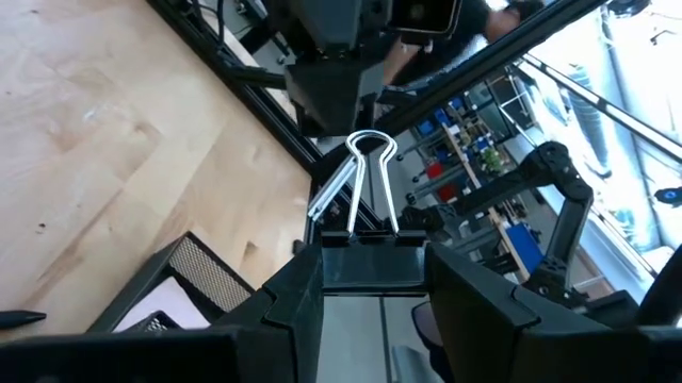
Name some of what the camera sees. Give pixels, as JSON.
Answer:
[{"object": "black binder clip", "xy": [371, 230]}, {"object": "silver wire handles", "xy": [368, 176]}]

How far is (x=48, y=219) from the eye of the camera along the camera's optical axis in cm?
24.1

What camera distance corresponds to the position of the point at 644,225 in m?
4.157

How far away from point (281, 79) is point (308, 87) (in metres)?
0.400

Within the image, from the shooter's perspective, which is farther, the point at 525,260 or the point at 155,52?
the point at 525,260

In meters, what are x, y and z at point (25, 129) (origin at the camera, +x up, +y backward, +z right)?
(0.050, -0.258, -0.241)

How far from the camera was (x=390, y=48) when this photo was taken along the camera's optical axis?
0.701 feet

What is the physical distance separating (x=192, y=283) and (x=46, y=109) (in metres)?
0.187

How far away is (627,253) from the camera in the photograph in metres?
4.222

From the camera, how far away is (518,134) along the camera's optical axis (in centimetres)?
460.8

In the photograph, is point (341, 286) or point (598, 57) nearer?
point (341, 286)

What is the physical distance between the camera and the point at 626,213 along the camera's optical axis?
4.264 metres

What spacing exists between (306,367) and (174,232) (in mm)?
298

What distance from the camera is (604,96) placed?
3.509 meters

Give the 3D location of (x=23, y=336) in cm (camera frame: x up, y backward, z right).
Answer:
(-8.3, -20.0, -18.7)

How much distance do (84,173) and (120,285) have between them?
99 millimetres

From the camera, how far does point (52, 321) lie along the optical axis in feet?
0.704

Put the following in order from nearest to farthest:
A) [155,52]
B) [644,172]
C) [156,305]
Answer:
[156,305] → [155,52] → [644,172]
